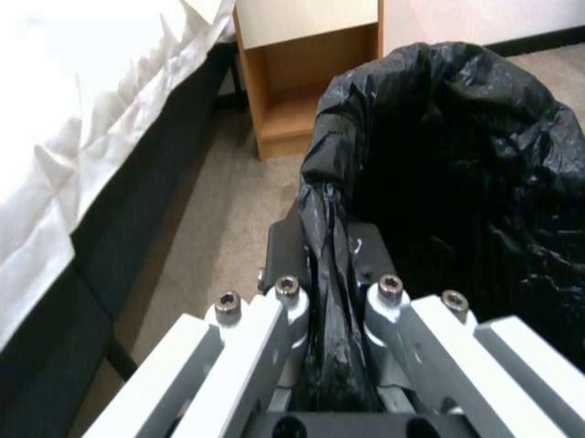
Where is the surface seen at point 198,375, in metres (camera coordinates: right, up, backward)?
(-0.024, -0.031, -0.079)

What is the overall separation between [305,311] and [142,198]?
0.491 m

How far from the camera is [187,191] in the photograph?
98.2 centimetres

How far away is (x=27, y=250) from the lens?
265 millimetres

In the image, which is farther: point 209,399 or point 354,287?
point 354,287

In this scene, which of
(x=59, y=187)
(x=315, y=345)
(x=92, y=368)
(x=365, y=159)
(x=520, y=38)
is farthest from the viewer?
(x=520, y=38)

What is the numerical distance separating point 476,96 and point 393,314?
4.75 inches

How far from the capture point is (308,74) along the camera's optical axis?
1.163 meters

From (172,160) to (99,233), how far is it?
0.767 feet

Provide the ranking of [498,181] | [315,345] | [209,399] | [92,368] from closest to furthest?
[209,399], [315,345], [498,181], [92,368]

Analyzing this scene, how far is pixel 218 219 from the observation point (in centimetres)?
86.5

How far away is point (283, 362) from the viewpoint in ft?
0.291

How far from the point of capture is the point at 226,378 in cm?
6.7

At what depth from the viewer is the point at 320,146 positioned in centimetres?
12.6

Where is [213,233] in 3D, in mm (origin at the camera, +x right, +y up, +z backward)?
(-214, -31, -835)

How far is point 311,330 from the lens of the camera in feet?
0.320

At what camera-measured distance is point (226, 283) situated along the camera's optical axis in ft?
2.341

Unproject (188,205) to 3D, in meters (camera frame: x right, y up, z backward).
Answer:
(-0.320, 0.031, -0.939)

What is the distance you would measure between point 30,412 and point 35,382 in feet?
0.068

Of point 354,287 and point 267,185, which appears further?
point 267,185

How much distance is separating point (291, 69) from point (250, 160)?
0.341 metres

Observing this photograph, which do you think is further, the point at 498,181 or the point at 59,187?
the point at 59,187
